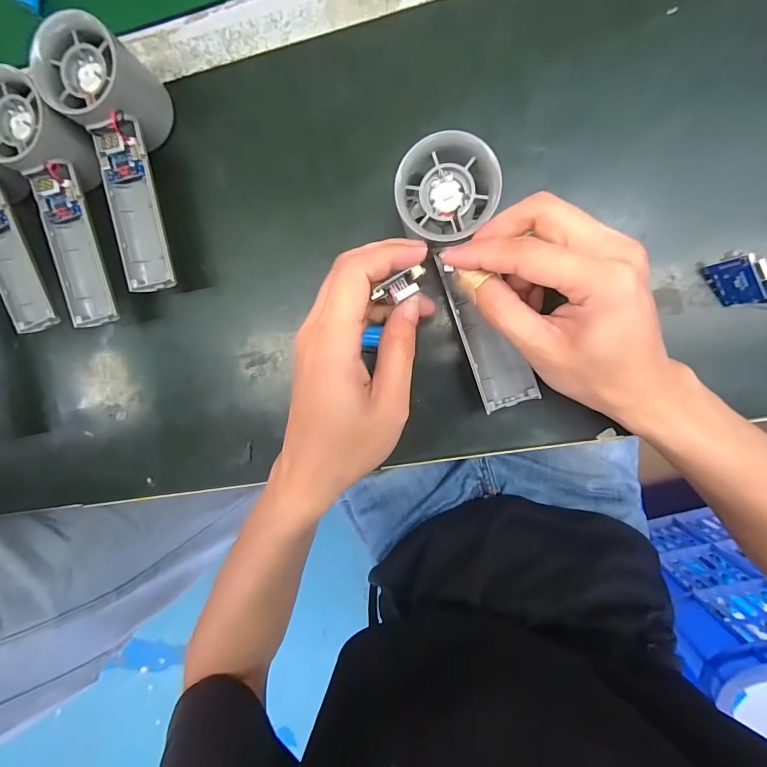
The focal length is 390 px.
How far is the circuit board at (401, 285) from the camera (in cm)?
20.5
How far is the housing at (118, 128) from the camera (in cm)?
26.0
